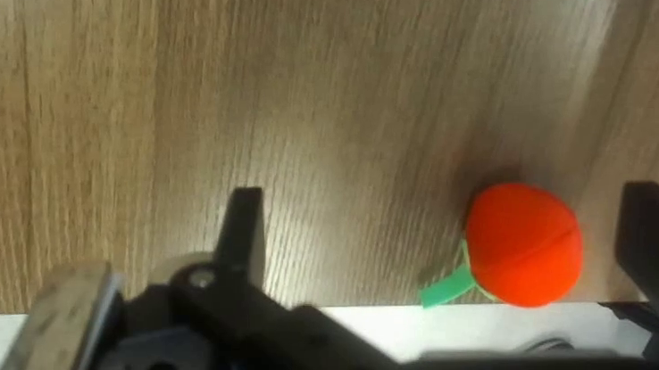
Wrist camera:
depth reading for the surface at column 117, row 15 = 22.8 cm
the surface at column 129, row 108 depth value = 24.8 cm
Euclidean distance the surface at column 129, row 108 to the surface at column 604, row 25 = 19.4 cm
closer: the surface at column 162, row 199 or the surface at column 29, row 15 = the surface at column 29, row 15
distance between the surface at column 282, row 135 and the surface at column 117, row 15 = 7.8 cm
viewer distance to the surface at column 282, row 135 = 26.7 cm
the surface at column 161, row 236 camera range = 28.2 cm
d(the surface at column 162, row 199, the surface at column 161, row 236) = 1.9 cm
